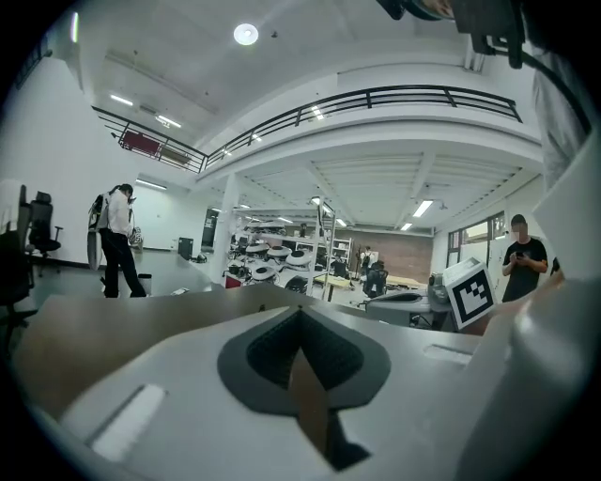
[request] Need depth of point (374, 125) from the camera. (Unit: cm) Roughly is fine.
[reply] 132
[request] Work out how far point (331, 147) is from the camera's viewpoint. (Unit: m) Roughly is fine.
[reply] 1.62
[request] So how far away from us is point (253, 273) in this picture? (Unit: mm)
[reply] 2182
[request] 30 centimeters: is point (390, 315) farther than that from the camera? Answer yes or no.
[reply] No.
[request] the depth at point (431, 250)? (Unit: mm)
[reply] 4486
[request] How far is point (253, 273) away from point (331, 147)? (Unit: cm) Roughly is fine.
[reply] 216
